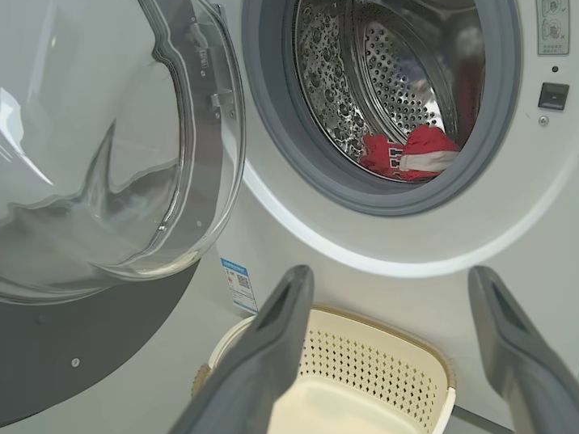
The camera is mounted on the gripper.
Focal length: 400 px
[INFO] how much farther the spot at pixel x=148, y=395 is than the spot at pixel x=427, y=275 (cm): 20
[INFO] distance camera to the spot at pixel x=296, y=75 (cm): 53
[INFO] the spot at pixel x=575, y=56 vs the spot at pixel x=137, y=367 closest: spot at pixel x=575, y=56
[INFO] measured depth of the spot at pixel x=335, y=263 (cm): 52
[INFO] the spot at pixel x=339, y=364 depth estimate (cm): 57
[INFO] spatial distance the spot at pixel x=575, y=56 to the spot at pixel x=427, y=275 (cm): 26
